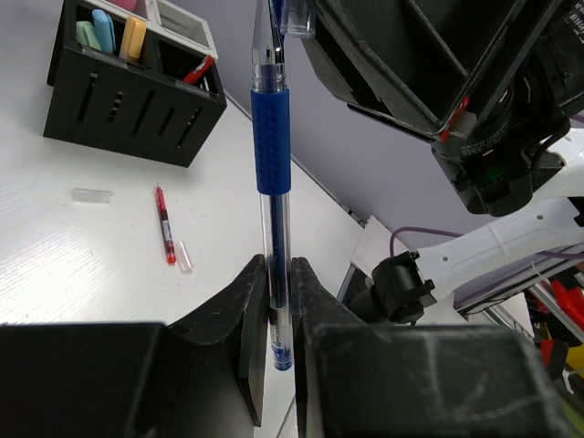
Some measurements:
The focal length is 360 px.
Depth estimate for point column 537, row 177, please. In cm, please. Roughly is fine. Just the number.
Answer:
26
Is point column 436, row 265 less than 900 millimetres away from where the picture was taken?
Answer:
yes
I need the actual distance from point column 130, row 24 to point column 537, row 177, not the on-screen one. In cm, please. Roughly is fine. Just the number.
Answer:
46
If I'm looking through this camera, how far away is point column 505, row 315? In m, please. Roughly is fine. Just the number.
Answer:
0.95
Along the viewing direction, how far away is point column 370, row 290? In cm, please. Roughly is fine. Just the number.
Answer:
54
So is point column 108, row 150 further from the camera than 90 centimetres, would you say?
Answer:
no
